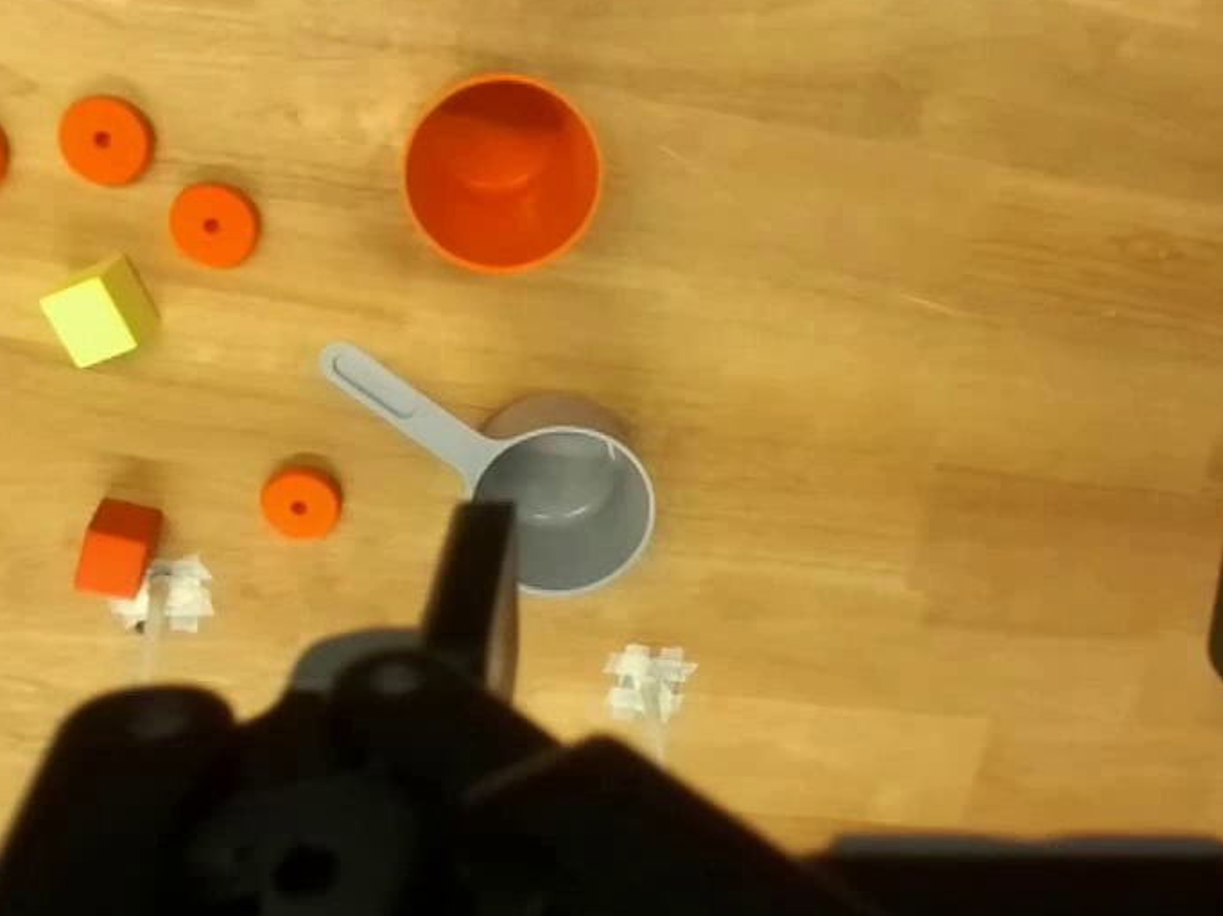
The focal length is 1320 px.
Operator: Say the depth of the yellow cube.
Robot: approx. 55.7 cm
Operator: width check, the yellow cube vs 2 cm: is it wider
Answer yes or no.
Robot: yes
